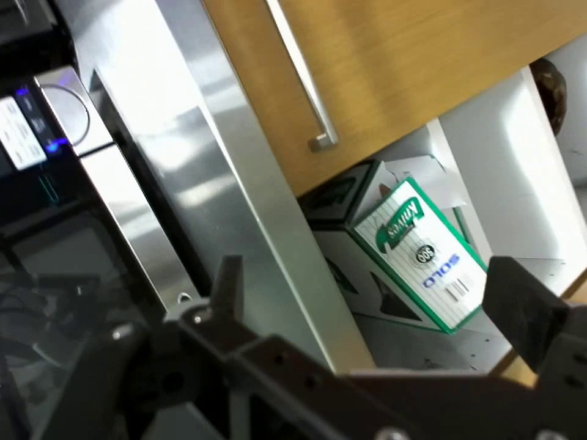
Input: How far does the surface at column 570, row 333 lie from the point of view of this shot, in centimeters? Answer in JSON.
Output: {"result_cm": 10.8}
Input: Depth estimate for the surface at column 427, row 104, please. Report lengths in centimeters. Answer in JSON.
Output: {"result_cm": 46.7}
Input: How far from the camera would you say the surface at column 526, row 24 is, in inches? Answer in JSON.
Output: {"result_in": 22.3}
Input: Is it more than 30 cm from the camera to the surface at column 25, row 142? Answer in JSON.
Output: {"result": true}
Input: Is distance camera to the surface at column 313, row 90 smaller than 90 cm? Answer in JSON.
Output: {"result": true}
